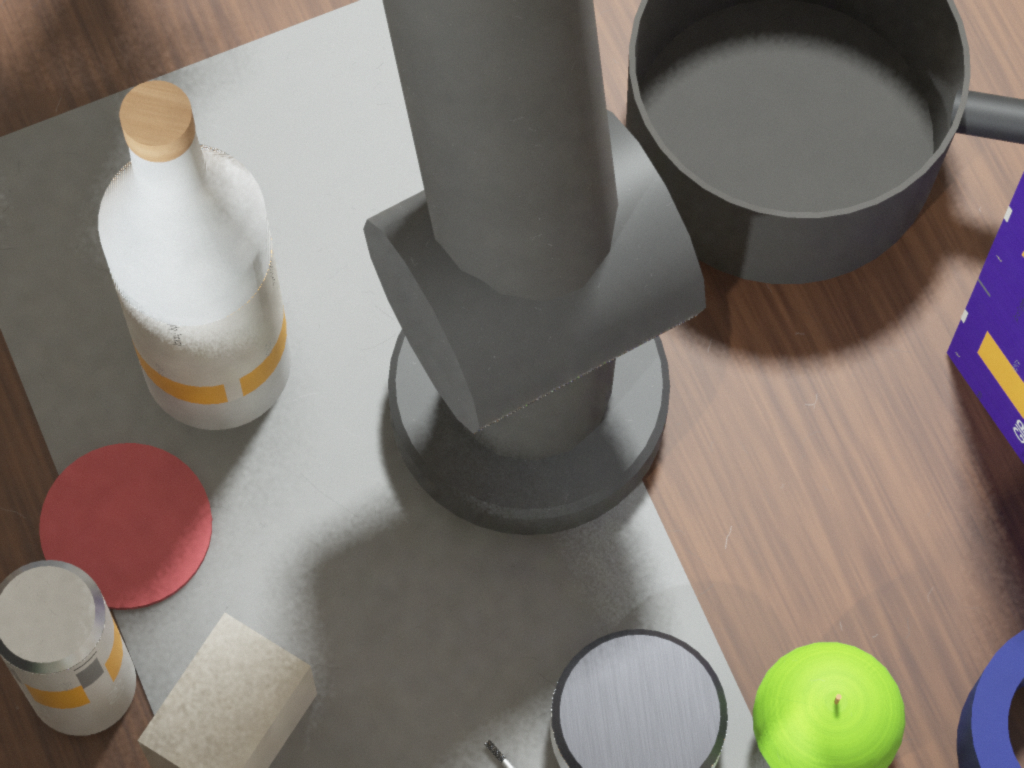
the block located at (230, 704) depth: 4.6ft.
the bolt located at (498, 754) camera depth: 4.8ft.
the spot at pixel (770, 98) camera distance: 5.2ft.
the spot at pixel (590, 383) observed depth: 4.6ft.
the bottle located at (194, 267) camera distance: 4.3ft.
the spot at pixel (279, 323) distance to camera: 4.7ft.
nearer of the spot at pixel (733, 107) and the can located at (65, 648): The can located at (65, 648).
the spot at pixel (448, 454) distance from lens: 4.8ft.
